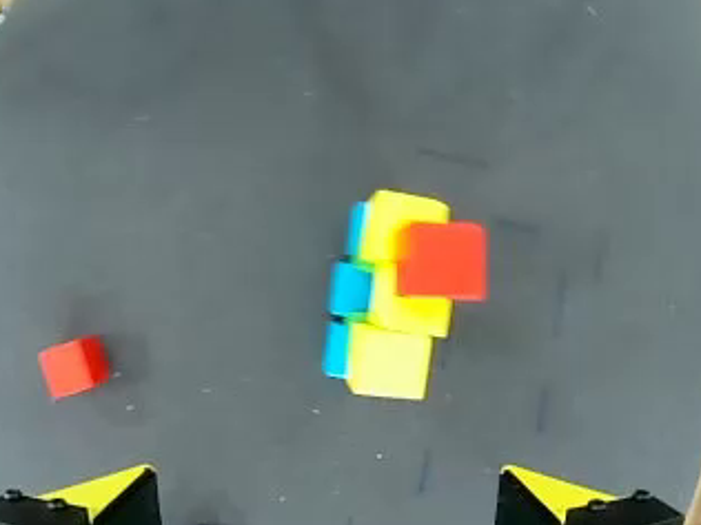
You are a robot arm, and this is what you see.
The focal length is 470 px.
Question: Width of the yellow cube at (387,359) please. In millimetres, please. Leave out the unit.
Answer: 36

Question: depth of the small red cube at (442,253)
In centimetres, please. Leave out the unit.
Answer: 17.8

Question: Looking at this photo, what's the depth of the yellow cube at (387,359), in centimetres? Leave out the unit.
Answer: 20.7

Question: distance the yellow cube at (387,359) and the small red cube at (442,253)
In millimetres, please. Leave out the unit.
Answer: 56

